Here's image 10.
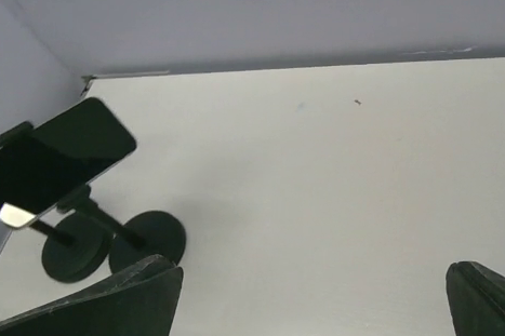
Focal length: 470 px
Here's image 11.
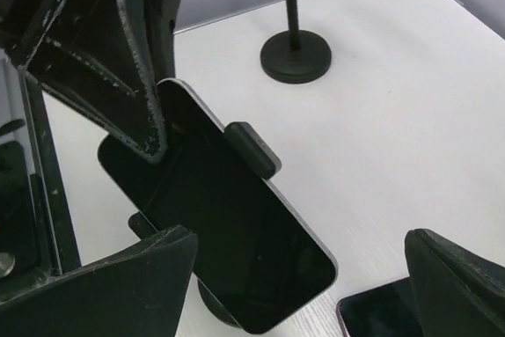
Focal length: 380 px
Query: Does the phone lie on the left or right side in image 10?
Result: Left.
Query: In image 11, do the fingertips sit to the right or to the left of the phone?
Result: Left.
